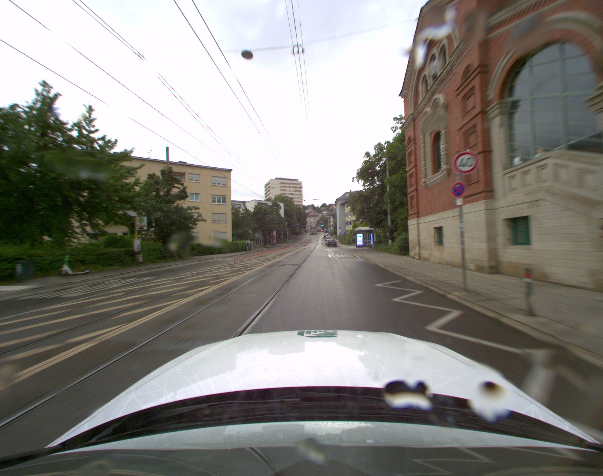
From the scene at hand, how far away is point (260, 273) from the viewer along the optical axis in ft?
38.8

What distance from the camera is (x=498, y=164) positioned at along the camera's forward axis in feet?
27.3

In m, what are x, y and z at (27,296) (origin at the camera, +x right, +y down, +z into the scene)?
(-9.83, 2.09, 9.41)

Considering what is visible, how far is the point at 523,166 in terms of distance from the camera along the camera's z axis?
7.29 meters

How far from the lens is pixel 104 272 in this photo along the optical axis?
45.8 feet

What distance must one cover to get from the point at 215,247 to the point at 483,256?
29.2 m

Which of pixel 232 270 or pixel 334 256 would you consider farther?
pixel 334 256

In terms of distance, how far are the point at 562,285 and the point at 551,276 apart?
1.36ft

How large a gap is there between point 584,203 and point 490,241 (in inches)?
125

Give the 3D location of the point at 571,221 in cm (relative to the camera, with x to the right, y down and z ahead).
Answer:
(678, -40, 580)

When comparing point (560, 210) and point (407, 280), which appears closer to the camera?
point (560, 210)

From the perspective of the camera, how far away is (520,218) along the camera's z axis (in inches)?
298

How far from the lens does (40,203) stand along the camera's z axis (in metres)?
13.9

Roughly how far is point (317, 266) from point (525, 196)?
31.4 ft

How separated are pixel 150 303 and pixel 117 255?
13569mm

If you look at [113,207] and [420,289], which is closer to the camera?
[420,289]

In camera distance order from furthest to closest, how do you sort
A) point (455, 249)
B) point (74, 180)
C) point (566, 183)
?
point (74, 180)
point (455, 249)
point (566, 183)

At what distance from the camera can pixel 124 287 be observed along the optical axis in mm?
9422

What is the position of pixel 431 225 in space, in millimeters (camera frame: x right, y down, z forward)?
(7185, -684, 13226)

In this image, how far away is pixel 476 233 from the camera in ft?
29.7

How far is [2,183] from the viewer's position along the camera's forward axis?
13.0 m

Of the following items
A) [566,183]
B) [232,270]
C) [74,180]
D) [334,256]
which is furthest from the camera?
[334,256]

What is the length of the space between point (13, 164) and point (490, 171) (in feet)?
70.6
